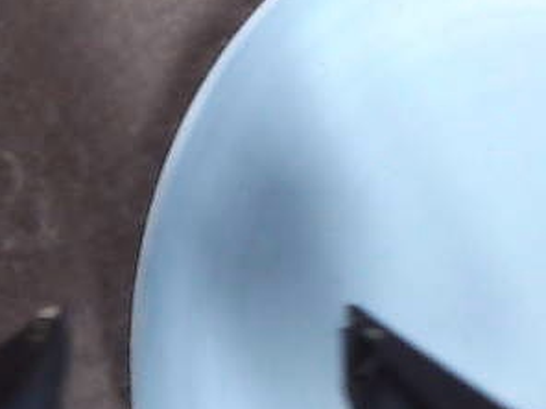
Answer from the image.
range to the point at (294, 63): 7.7 inches
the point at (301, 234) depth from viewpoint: 7.7 inches
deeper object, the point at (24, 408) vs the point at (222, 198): The point at (222, 198)
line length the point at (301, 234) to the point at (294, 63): 1.6 inches
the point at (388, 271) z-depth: 7.8 inches
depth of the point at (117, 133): 7.6 inches
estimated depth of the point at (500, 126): 8.3 inches
